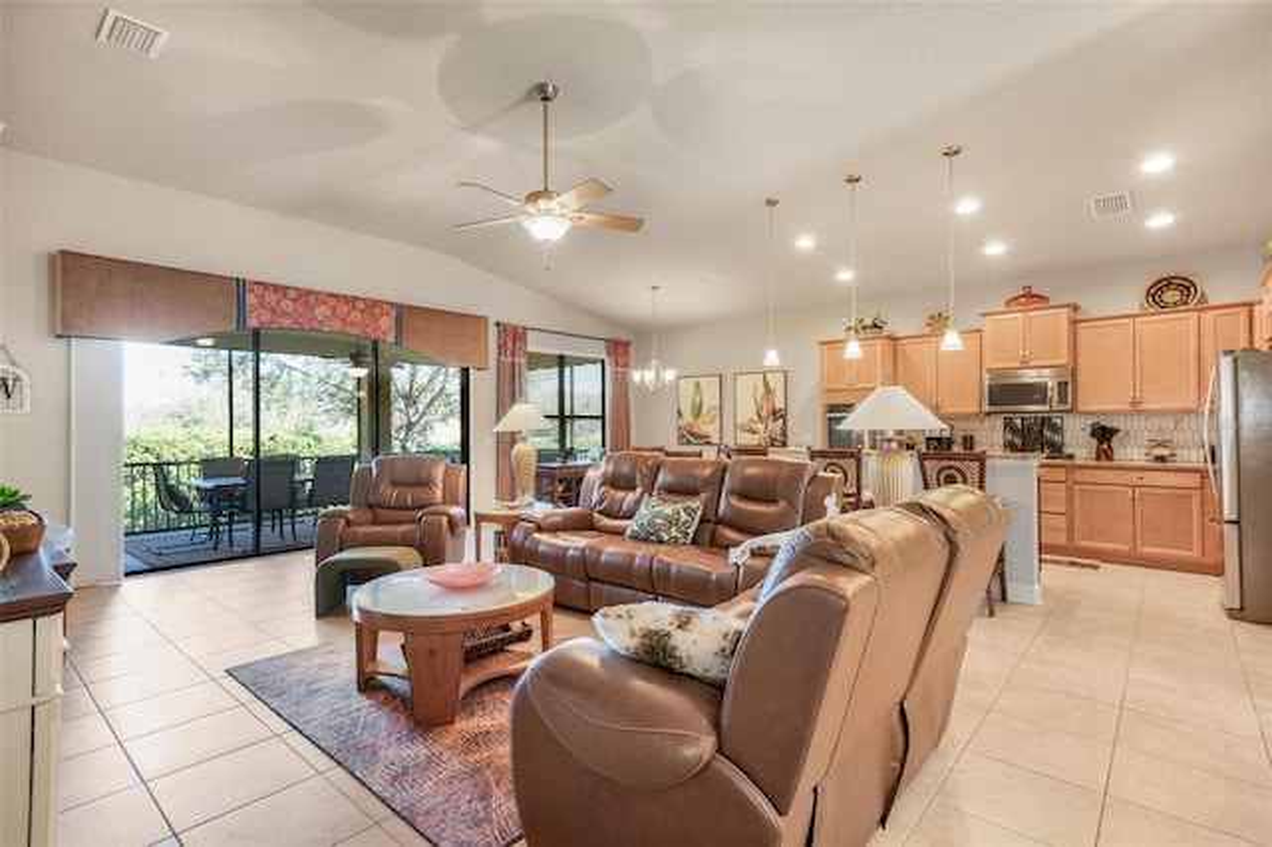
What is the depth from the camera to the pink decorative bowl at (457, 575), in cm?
297.3
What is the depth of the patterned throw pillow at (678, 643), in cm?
150.8
